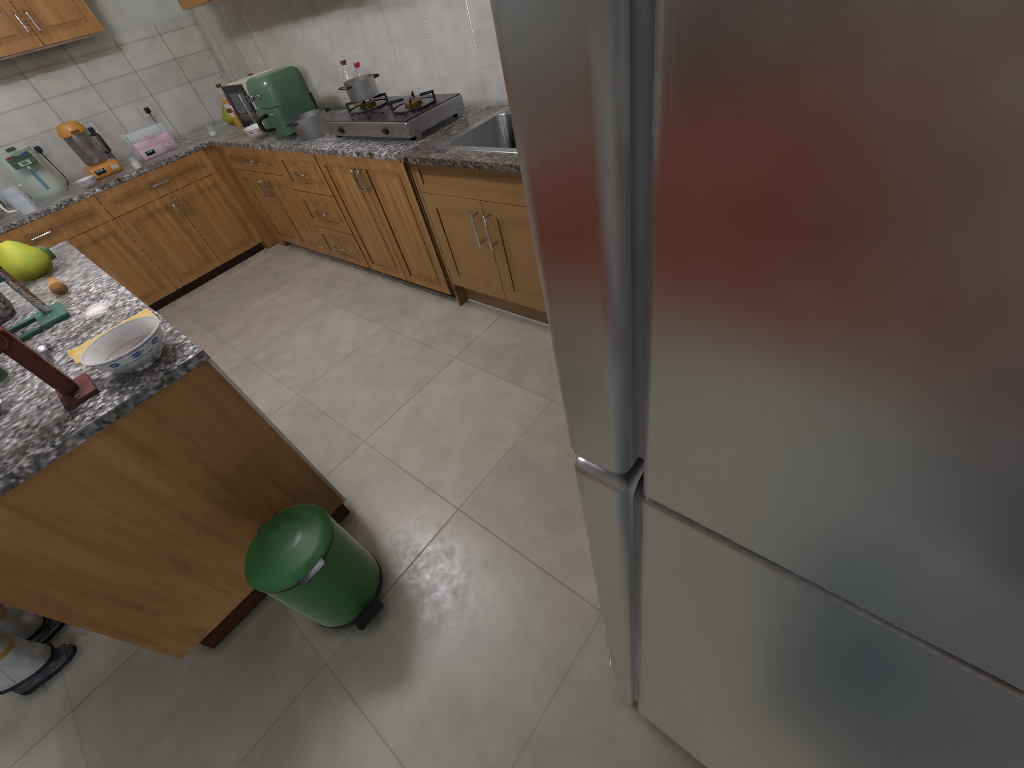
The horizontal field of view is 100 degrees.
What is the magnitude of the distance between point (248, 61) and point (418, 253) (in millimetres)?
2408

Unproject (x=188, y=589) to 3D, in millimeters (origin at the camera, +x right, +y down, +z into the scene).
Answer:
(-945, 600, 1252)

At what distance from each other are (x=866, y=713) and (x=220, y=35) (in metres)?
4.762

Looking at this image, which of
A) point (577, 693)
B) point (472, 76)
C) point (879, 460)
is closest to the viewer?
point (879, 460)

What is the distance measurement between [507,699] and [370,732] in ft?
1.252

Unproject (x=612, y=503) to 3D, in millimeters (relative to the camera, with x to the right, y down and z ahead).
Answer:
(82, 97, 349)

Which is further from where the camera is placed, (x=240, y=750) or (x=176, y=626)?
(x=176, y=626)

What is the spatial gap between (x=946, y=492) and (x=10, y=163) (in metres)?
4.240

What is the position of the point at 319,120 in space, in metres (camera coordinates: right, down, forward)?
(-1.076, -1.473, 2.397)

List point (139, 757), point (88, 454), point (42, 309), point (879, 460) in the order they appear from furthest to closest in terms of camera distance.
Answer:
point (42, 309), point (139, 757), point (88, 454), point (879, 460)

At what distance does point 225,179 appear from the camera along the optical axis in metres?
3.292

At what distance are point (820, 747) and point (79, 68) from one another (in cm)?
482.5

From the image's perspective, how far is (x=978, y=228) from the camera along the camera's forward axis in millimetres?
108

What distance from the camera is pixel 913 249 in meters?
0.118

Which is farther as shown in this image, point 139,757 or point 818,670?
point 139,757

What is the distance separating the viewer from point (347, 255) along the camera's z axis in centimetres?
294.9

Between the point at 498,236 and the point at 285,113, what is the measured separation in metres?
1.664

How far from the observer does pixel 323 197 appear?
8.557 ft

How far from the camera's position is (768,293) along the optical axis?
0.500 feet

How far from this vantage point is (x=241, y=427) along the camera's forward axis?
121.0 cm

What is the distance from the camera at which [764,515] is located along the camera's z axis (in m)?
0.237

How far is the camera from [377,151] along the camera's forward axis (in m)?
1.994

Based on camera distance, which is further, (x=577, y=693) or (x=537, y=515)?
(x=537, y=515)
